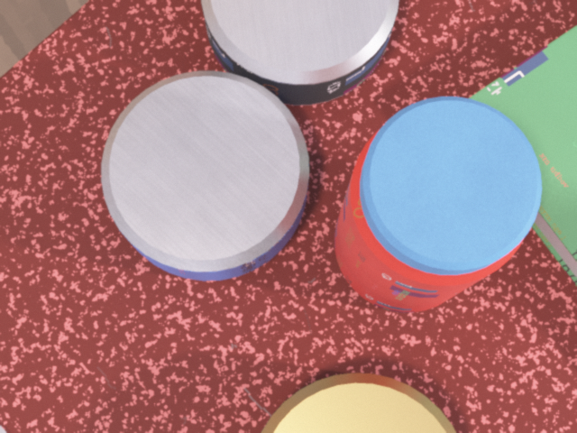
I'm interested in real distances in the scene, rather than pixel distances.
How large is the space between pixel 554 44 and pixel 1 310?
266mm

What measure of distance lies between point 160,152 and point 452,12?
0.154 m

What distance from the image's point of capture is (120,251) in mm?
381

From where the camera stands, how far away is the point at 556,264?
0.381m

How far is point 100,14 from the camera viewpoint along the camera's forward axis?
1.324 ft

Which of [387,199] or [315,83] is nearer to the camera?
[387,199]

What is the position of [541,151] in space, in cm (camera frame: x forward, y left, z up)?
(37.2, -10.8, 2.8)

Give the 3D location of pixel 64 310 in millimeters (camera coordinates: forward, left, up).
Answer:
(375, 96, -40)

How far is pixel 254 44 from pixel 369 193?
11.9cm

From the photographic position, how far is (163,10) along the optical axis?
0.404m

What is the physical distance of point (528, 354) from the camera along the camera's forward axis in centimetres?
37.3

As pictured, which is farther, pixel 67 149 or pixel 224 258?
pixel 67 149

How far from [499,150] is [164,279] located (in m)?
0.166

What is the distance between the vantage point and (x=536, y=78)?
1.244ft

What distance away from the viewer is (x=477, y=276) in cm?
28.5

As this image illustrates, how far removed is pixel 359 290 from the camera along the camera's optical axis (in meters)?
0.364

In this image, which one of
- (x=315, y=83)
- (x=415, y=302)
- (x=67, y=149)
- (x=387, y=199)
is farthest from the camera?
(x=67, y=149)
